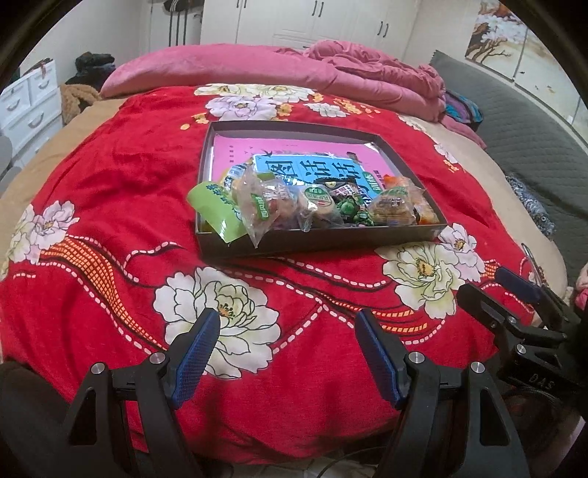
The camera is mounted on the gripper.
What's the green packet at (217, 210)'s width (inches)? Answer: 1
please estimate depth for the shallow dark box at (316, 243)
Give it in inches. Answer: 8
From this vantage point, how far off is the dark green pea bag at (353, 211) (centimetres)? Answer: 22
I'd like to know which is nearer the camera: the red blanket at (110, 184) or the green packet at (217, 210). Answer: green packet
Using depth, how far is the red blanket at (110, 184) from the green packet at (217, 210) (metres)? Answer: 0.19
